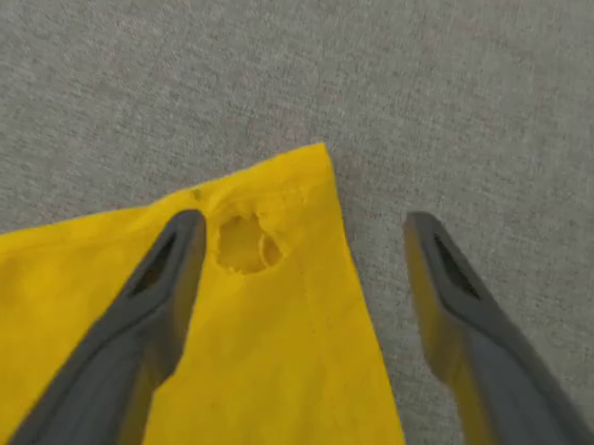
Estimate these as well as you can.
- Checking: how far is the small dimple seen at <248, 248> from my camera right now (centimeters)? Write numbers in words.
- Sixteen centimetres
